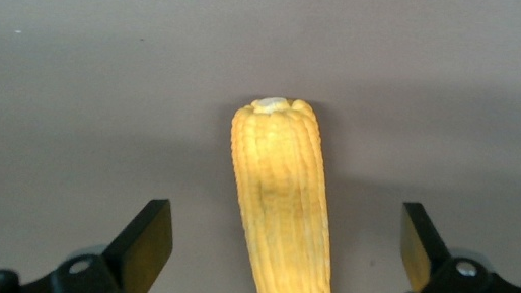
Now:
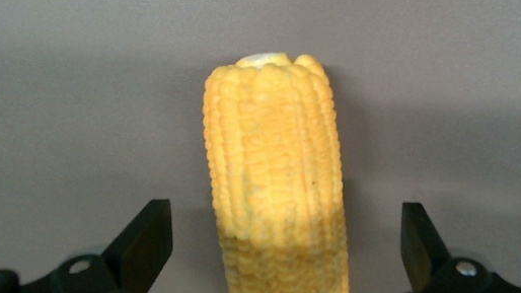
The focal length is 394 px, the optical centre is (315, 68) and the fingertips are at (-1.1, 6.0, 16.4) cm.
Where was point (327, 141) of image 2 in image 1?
[315, 160]
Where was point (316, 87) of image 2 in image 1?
[307, 125]
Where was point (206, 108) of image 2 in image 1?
[233, 139]
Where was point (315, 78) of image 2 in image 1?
[306, 118]
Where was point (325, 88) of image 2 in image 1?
[313, 124]
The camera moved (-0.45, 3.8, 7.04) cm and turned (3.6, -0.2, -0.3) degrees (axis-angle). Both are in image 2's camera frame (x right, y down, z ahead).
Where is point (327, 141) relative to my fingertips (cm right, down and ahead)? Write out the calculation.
Same point in image 1: (315, 160)
Lens distortion: small
Corrected for the turn = (315, 160) rotated by (-3.6, 0.2, 0.3) degrees = (316, 187)
Shift in y = 187 - 141 = 46 px
Pixels from centre = 187 - 68 = 119 px
Depth = (focal length * move down - pixels from centre * move ahead) / shift = (394 * 3.8 - 119 * 7.04) / 46 = (1497.2 - 837.76) / 46 = 659.44 / 46 = 14.3 cm
Right of the camera = (x - centre x) * depth / focal length = (327 - 315) * 14.3 / 394 = 0.4 cm
Down from the camera = (y - centre y) * depth / focal length = (141 - 68) * 14.3 / 394 = 2.6 cm
From the fingertips = (right, down, depth) - fingertips = (0.4, 2.6, 14.3) - (-1.1, 6.0, 16.4) = (1.5, -3.4, -2.1) cm
Would the fingertips close on that exact spot? no
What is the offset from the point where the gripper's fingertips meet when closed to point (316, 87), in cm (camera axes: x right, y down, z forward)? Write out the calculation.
Same point in image 1: (307, 125)
Lens distortion: small
Corrected for the turn = (307, 125) rotated by (-3.6, 0.2, 0.3) degrees = (308, 150)
Shift in y = 150 - 87 = 63 px
Pixels from centre = 150 - 68 = 82 px
Depth = (focal length * move down - pixels from centre * move ahead) / shift = (394 * 3.8 - 82 * 7.04) / 63 = (1497.2 - 577.28) / 63 = 919.92 / 63 = 14.6 cm
Right of the camera = (x - centre x) * depth / focal length = (316 - 315) * 14.6 / 394 = 0.0 cm
Down from the camera = (y - centre y) * depth / focal length = (87 - 68) * 14.6 / 394 = 0.7 cm
From the fingertips = (right, down, depth) - fingertips = (0.0, 0.7, 14.6) - (-1.1, 6.0, 16.4) = (1.1, -5.3, -1.8) cm
Would the fingertips close on that exact spot? no
